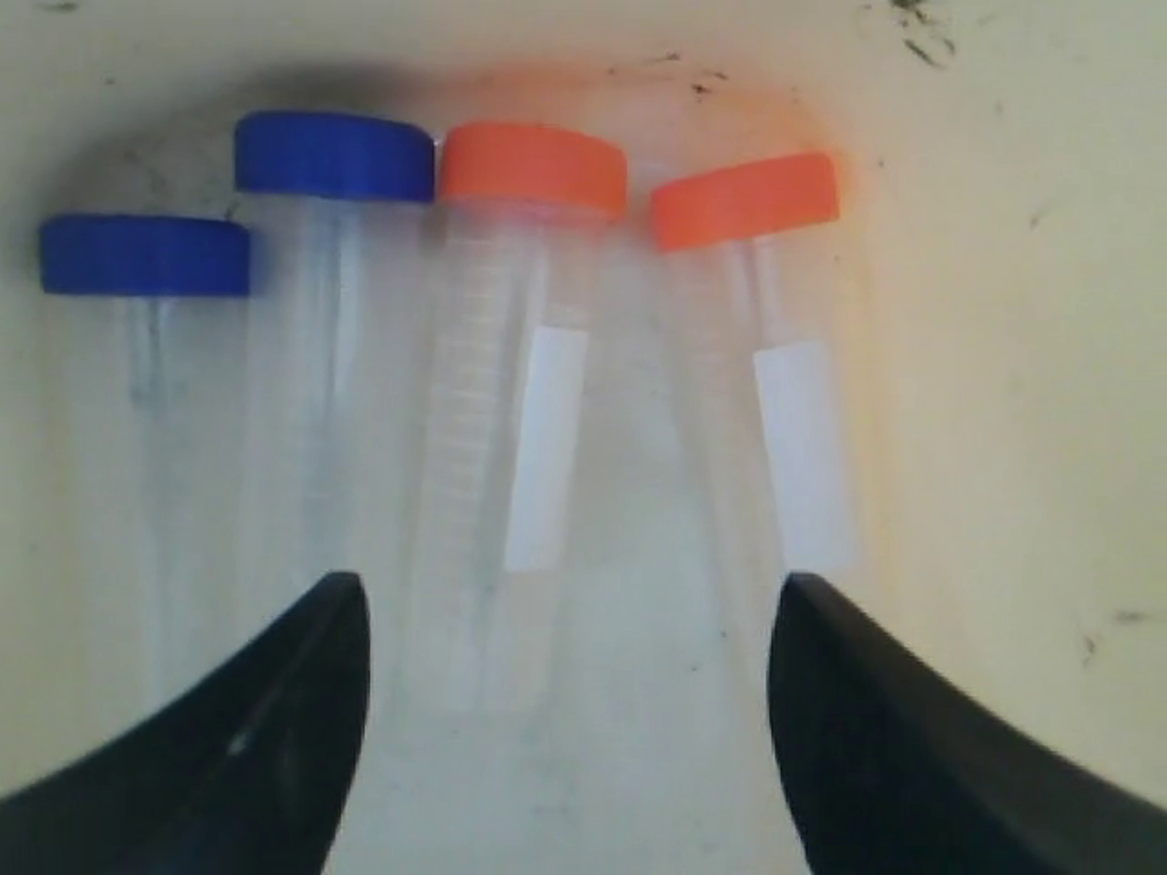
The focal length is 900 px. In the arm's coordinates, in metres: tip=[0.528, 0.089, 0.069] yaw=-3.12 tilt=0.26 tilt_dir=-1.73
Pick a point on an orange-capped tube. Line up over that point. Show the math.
Orange-capped tube: at (533, 195)
Spot straight below the gripper: (557, 517)
Error right in the picture ≈ -0.007 m
Error up in the picture ≈ 0.063 m
Picture right, in the arm's axes = (cos(yaw), sin(yaw)) = (cos(-3.12), sin(-3.12)) = (-1.000, -0.022)
Picture up, in the arm's axes = (-sin(yaw), cos(yaw)) = (0.022, -1.000)
Move = error right × picture right + error up × picture up = -0.007 × (-1.000, -0.022) + 0.063 × (0.022, -1.000) = (0.008, -0.063) m
Target = tip + move = (0.528, 0.089) + (0.008, -0.063) = (0.536, 0.026) m
Distance to move = √(0.008² + (-0.063)²) = 0.064 m
Lined up already (within 0.02 m)? 0.064 ≥ 0.02, so no
